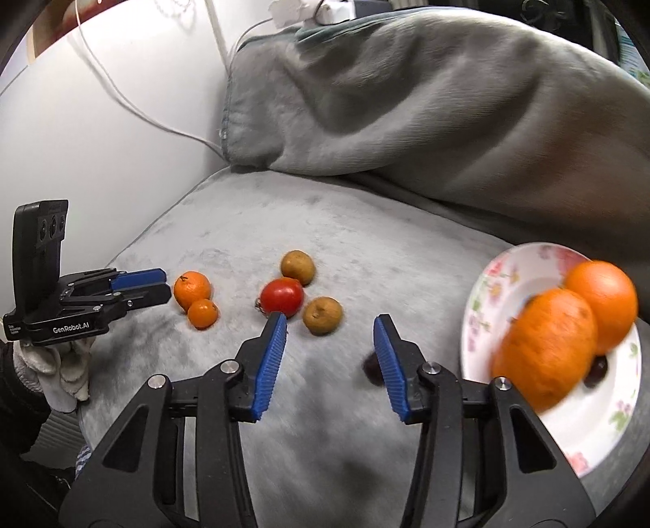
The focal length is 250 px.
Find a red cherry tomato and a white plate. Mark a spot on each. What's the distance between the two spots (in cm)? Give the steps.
Red cherry tomato: at (283, 294), depth: about 17.5 cm
White plate: at (522, 266), depth: about 14.6 cm
Difference across the image: about 17.9 cm
Depth difference = 17.5 - 14.6 = 2.9 cm
Distance = sqrt(difference across the image^2 + depth difference^2) = sqrt(17.9^2 + 2.9^2) = 18.1 cm
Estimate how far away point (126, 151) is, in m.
0.264
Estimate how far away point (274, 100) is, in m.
0.286
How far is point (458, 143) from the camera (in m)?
0.172
